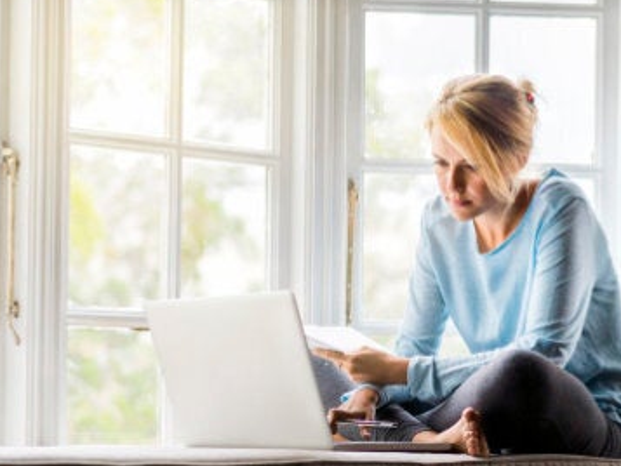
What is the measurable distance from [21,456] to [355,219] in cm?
126

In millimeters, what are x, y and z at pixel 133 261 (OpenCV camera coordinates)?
(-365, 59, 3535)

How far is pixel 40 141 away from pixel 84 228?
0.66 feet

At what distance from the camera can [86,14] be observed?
138 inches

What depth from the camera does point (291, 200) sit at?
12.3 ft

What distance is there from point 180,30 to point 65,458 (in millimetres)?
1170

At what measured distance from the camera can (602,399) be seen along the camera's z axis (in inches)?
132

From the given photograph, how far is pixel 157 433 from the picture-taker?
3570mm

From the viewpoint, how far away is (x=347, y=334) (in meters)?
3.38

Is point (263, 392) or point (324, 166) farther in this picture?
point (324, 166)

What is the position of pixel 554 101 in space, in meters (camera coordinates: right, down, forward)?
(0.56, -0.30, 3.92)

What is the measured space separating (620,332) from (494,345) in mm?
257

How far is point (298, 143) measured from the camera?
3.74 m

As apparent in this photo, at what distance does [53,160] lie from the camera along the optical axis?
341cm

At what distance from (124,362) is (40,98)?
0.57m

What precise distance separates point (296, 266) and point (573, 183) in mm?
662

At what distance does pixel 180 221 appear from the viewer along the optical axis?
11.7ft

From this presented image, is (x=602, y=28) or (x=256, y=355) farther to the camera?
(x=602, y=28)

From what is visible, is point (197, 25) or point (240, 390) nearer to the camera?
point (240, 390)

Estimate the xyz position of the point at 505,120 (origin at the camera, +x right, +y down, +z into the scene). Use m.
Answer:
(0.40, -0.23, 3.46)

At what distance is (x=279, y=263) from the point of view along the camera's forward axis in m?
3.72
